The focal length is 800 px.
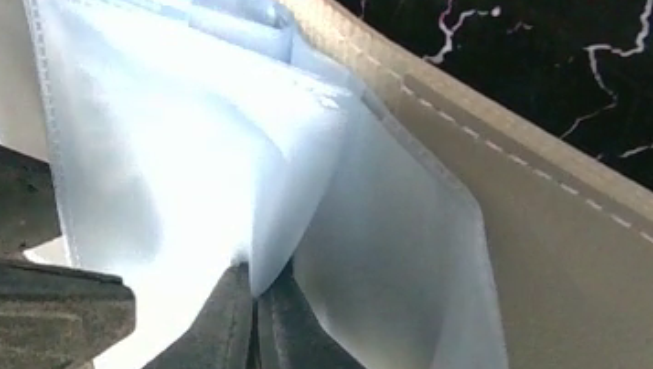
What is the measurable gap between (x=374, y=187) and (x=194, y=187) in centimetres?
3.3

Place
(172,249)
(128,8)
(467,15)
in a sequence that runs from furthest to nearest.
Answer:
(172,249), (128,8), (467,15)

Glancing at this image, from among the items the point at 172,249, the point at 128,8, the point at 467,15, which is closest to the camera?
the point at 467,15

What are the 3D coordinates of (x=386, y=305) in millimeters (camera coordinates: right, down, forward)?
(9, 18, 122)

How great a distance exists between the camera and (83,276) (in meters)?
0.13

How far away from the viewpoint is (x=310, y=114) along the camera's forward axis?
108mm

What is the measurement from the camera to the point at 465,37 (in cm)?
9.6

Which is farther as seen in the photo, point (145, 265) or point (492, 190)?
point (145, 265)

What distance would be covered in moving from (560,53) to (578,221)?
2.2cm

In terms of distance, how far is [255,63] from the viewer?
107mm

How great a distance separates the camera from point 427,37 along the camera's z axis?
0.10 meters

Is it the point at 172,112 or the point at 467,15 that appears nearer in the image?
the point at 467,15

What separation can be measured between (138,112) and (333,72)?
0.122 ft

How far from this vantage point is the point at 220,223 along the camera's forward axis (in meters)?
0.13

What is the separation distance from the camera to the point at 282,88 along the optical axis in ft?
0.35

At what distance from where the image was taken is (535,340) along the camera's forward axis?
0.12 meters

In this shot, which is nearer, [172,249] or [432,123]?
[432,123]

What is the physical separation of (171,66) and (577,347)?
7.0 centimetres

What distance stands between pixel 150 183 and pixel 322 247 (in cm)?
3.3

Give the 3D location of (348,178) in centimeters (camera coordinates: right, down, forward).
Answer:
(0.3, -0.1, 11.3)

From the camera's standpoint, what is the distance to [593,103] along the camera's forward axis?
91mm

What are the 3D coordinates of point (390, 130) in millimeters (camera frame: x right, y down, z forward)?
(8, -7, 105)
